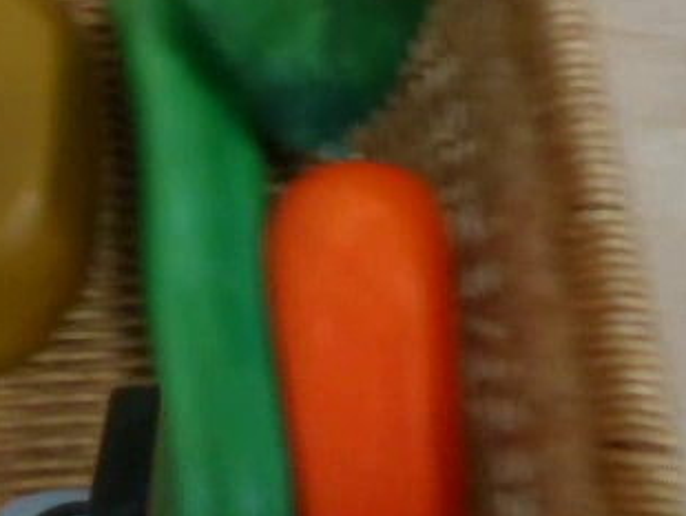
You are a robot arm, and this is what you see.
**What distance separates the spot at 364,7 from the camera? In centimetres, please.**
31.0

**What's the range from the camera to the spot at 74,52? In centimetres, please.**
30.1

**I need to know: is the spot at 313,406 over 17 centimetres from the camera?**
Yes.

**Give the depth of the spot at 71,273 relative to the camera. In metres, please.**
0.304

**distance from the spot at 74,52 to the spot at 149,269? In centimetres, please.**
5.4

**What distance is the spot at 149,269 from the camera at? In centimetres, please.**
28.8

